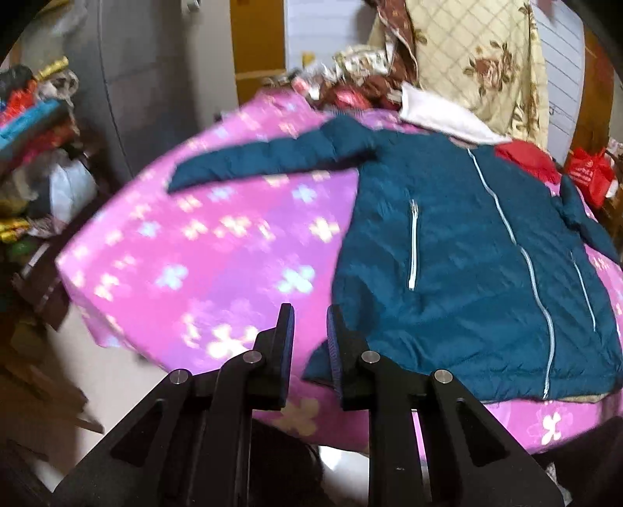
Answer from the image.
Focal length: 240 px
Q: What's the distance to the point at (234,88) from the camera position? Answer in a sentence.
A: I'd estimate 120.1 cm.
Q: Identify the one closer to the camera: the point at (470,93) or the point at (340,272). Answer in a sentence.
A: I'd say the point at (340,272).
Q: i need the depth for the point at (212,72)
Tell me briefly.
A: About 113.9 cm from the camera.
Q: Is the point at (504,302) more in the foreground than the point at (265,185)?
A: yes
